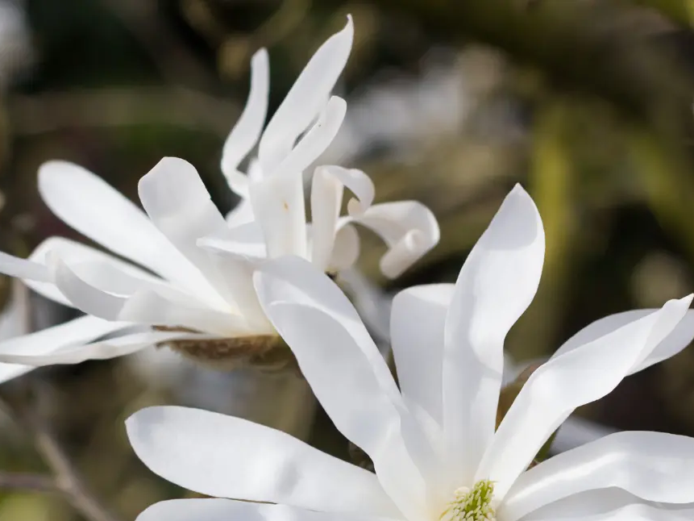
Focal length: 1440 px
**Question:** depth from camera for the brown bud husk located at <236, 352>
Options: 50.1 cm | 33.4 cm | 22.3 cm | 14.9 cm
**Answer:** 22.3 cm

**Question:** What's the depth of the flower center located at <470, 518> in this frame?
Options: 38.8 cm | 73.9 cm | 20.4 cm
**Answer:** 20.4 cm

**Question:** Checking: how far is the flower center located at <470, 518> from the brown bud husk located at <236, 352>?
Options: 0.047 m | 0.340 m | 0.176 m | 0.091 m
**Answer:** 0.047 m

